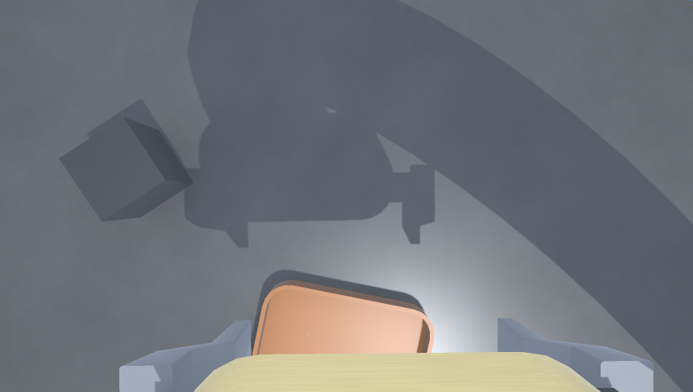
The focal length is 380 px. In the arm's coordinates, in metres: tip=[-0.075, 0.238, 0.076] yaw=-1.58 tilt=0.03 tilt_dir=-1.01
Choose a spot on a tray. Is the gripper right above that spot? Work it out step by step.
Tray: at (338, 322)
Going straight down, the gripper lands at: (360, 292)
Error right in the image ~ -0.013 m
Error up in the image ~ -0.017 m
Image right, in the arm's axes = (cos(yaw), sin(yaw)) = (cos(-1.58), sin(-1.58)) = (-0.009, -1.000)
Image up, in the arm's axes = (-sin(yaw), cos(yaw)) = (1.000, -0.009)
Move = error right * image right + error up * image up = -0.013 * (-0.009, -1.000) + (-0.017) * (1.000, -0.009) = (-0.017, 0.013) m
New position = tip + move = (-0.075, 0.238) + (-0.017, 0.013) = (-0.092, 0.251) m
Distance to move = sqrt((-0.017)**2 + 0.013**2) = 0.021 m
Lined up (within 0.02 m)? 0.021 >= 0.02, so no
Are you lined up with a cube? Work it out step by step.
Cube: at (126, 171)
Going straight down, the gripper lands at: (360, 292)
Error right in the image ~ -0.114 m
Error up in the image ~ 0.068 m
Image right, in the arm's axes = (cos(yaw), sin(yaw)) = (cos(-1.58), sin(-1.58)) = (-0.009, -1.000)
Image up, in the arm's axes = (-sin(yaw), cos(yaw)) = (1.000, -0.009)
Move = error right * image right + error up * image up = -0.114 * (-0.009, -1.000) + 0.068 * (1.000, -0.009) = (0.069, 0.113) m
New position = tip + move = (-0.075, 0.238) + (0.069, 0.113) = (-0.006, 0.351) m
Distance to move = sqrt(0.069**2 + 0.113**2) = 0.132 m
Lined up (within 0.02 m)? 0.132 >= 0.02, so no
